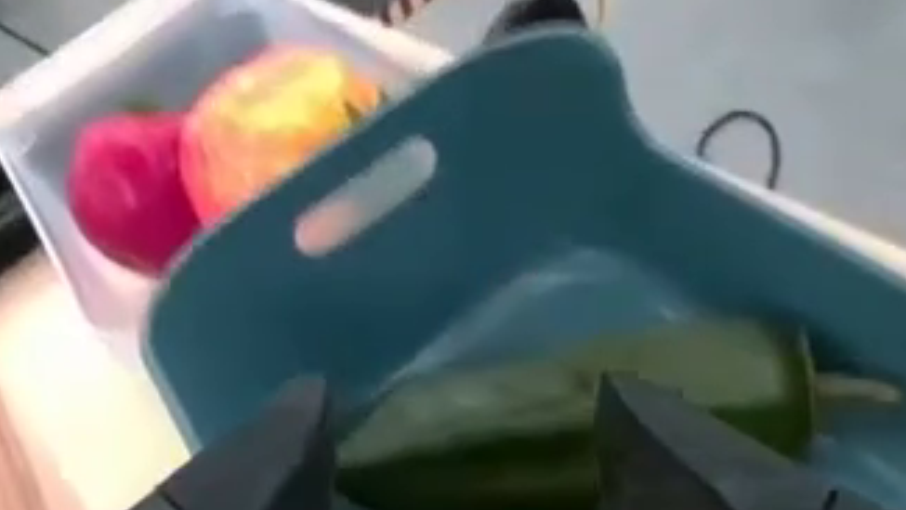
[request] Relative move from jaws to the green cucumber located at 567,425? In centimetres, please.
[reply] 3.3 right; 5.8 down; 9.6 forward
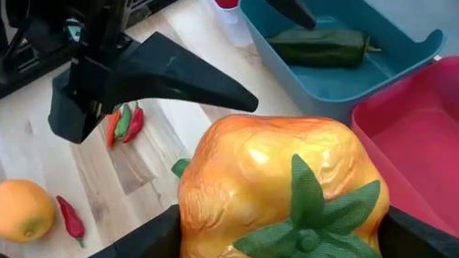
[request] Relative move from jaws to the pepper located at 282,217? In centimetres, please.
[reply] 0.2 left; 1.3 up; 2.1 back
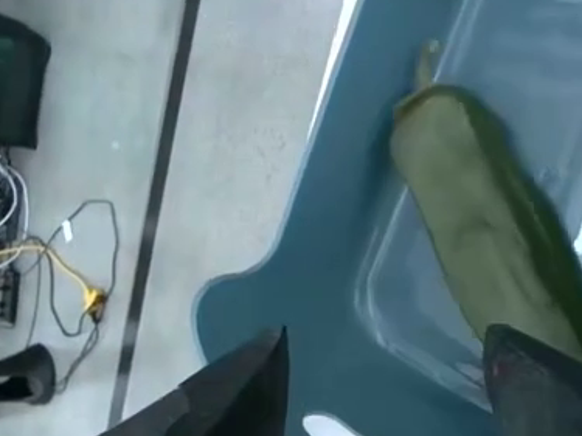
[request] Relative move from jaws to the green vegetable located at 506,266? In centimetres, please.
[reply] 4.1 right; 0.2 up; 4.9 forward
